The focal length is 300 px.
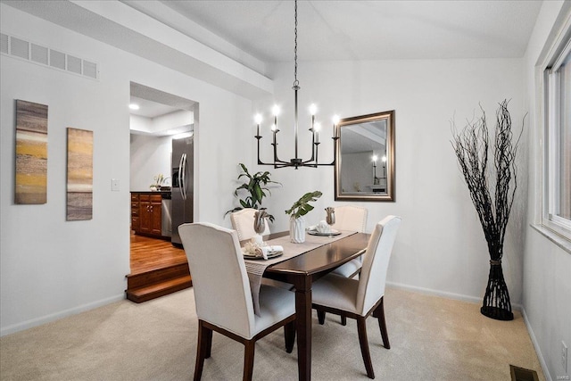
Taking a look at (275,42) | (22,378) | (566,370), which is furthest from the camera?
(275,42)

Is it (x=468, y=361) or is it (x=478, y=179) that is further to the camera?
(x=478, y=179)

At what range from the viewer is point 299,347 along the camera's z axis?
5.56 feet

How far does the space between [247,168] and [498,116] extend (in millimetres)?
3249

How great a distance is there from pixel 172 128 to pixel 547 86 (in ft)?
19.5

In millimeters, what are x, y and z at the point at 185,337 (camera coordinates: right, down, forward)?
(-793, 1162, 2383)

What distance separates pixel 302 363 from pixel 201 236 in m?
0.90

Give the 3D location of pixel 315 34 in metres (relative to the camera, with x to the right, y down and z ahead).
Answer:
(0.33, -1.73, 3.34)

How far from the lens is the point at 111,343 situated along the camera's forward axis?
228 centimetres

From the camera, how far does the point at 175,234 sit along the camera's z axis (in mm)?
5078

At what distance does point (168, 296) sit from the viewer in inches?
130

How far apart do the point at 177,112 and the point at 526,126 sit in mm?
5665

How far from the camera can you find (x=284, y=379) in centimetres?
184

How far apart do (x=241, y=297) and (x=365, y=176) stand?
2.63 m

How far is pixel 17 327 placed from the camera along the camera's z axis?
2.45 meters

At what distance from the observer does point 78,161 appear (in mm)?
2828

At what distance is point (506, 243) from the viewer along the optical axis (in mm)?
2955

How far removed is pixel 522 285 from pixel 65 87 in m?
4.63

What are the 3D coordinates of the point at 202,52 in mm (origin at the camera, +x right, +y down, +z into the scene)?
(-940, -1559, 3402)

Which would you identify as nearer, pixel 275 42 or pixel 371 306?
pixel 371 306

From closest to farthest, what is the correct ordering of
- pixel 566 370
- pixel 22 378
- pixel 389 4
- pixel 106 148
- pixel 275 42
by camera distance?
pixel 566 370 → pixel 22 378 → pixel 389 4 → pixel 106 148 → pixel 275 42

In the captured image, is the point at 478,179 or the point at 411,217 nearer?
the point at 478,179

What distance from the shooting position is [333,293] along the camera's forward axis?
2.04m
